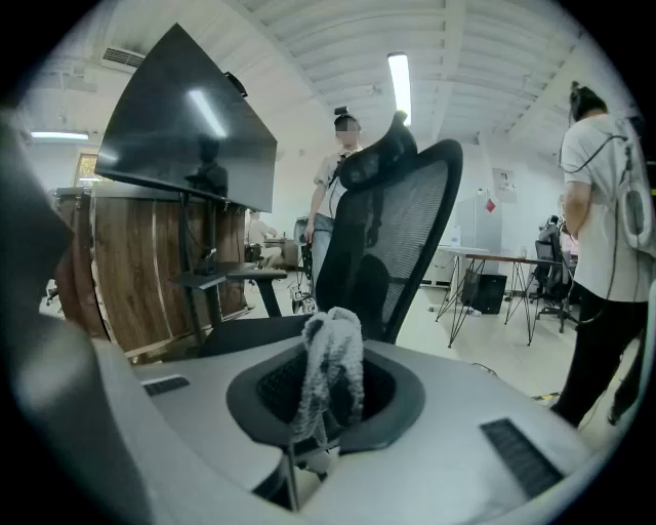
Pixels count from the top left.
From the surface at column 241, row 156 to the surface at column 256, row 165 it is 16.6 cm.
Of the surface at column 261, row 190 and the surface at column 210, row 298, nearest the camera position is the surface at column 210, row 298.
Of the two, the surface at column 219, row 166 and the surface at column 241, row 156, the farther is the surface at column 241, row 156.
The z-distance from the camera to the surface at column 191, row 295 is 69.8 cm.
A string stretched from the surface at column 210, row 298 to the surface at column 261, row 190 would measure 85.1 cm.
